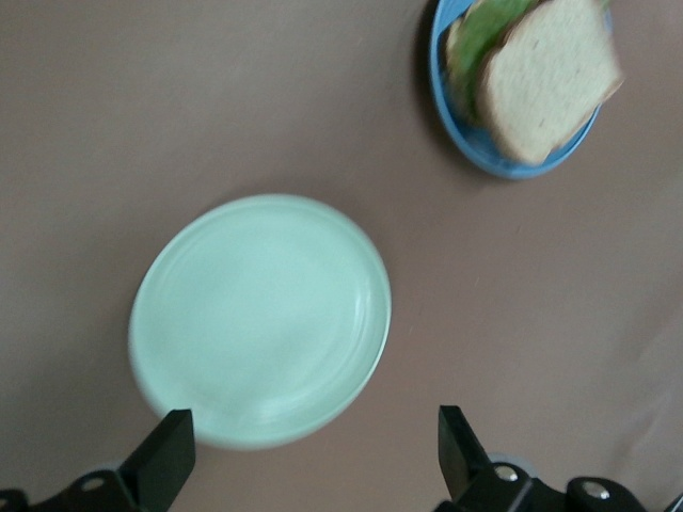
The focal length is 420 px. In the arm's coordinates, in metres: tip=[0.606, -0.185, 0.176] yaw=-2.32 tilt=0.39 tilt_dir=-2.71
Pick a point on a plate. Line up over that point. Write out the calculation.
Plate: pixel (259, 319)
Where the gripper would land: (251, 292)
Offset right in the image ≈ 0.005 m
Offset up in the image ≈ -0.024 m
Image right, in the arm's axes = (cos(yaw), sin(yaw)) = (cos(-2.32), sin(-2.32)) = (-0.681, -0.732)
Image up, in the arm's axes = (-sin(yaw), cos(yaw)) = (0.732, -0.681)
Move = offset right × image right + offset up × image up = 0.005 × (-0.681, -0.732) + (-0.024) × (0.732, -0.681) = (-0.021, 0.013) m
Goal = tip + move = (0.606, -0.185) + (-0.021, 0.013) = (0.585, -0.172) m
Length of the move = √((-0.021)² + 0.013²) = 0.025 m
Already lined up (within 0.02 m)? 0.025 ≥ 0.02, so no
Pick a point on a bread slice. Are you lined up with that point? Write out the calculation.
Bread slice: pixel (553, 69)
Where the gripper would land: (251, 292)
Offset right in the image ≈ 0.249 m
Offset up in the image ≈ 0.169 m
Image right, in the arm's axes = (cos(yaw), sin(yaw)) = (cos(-2.32), sin(-2.32)) = (-0.681, -0.732)
Image up, in the arm's axes = (-sin(yaw), cos(yaw)) = (0.732, -0.681)
Move = offset right × image right + offset up × image up = 0.249 × (-0.681, -0.732) + 0.169 × (0.732, -0.681) = (-0.046, -0.297) m
Goal = tip + move = (0.606, -0.185) + (-0.046, -0.297) = (0.560, -0.482) m
Length of the move = √((-0.046)² + (-0.297)²) = 0.301 m
Lined up (within 0.02 m)? 0.301 ≥ 0.02, so no
